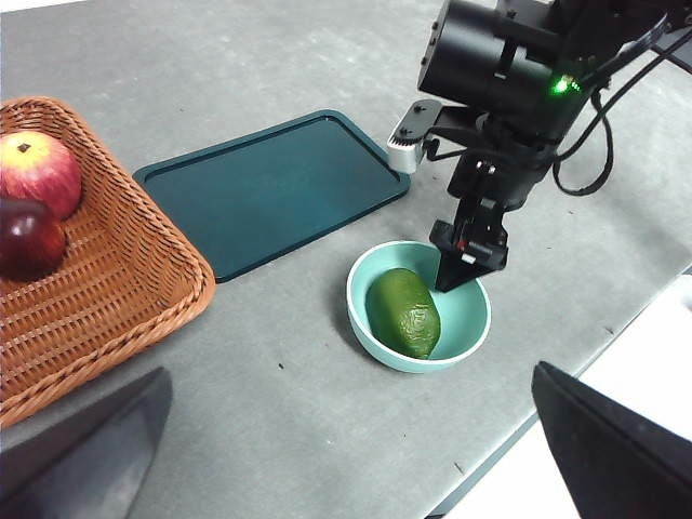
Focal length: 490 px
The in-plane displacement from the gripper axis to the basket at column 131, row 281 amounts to 7 inches to the left and 4 inches down.
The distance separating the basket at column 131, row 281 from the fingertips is 14 inches.
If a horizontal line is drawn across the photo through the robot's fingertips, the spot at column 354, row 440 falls below it.
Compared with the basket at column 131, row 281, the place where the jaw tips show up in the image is lower.
